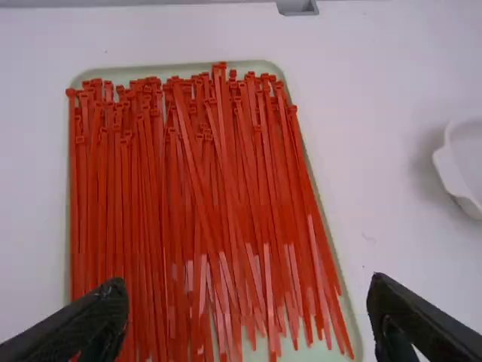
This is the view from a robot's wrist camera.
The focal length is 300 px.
The left/right displacement of the pale green tray near 269,68 relative to the tool tip is 3 centimeters right.
Only counting the approach direction, the pale green tray near 269,68 is forward of the fingertip plane by 35 centimeters.
